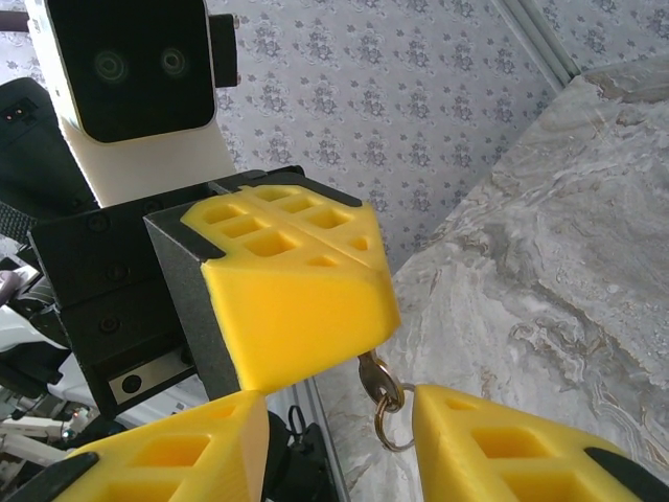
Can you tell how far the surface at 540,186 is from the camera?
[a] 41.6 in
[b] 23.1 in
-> b
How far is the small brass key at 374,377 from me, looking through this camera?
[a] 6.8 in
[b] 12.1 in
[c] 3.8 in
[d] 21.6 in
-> c
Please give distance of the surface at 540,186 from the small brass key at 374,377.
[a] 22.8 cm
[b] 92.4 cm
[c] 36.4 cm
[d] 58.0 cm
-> d
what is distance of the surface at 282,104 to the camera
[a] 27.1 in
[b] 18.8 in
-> a
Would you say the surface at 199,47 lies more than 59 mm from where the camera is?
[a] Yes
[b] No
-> a
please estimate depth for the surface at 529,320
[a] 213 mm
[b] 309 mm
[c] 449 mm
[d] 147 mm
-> c
